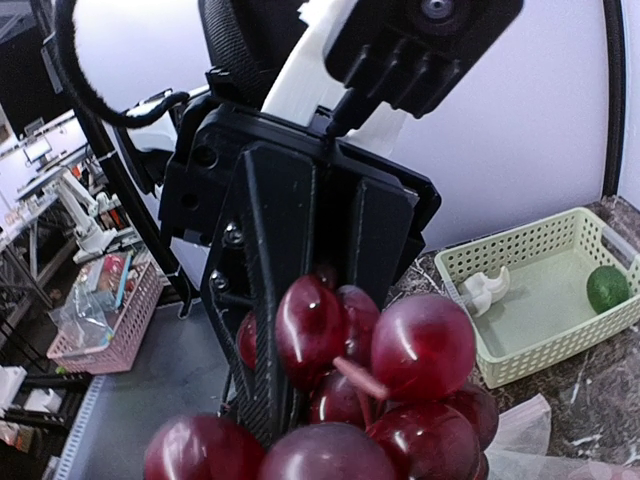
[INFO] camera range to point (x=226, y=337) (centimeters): 10
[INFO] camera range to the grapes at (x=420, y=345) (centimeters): 6
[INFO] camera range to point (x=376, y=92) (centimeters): 8
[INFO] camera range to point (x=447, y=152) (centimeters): 57
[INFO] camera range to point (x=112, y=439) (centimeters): 45
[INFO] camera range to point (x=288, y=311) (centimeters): 7
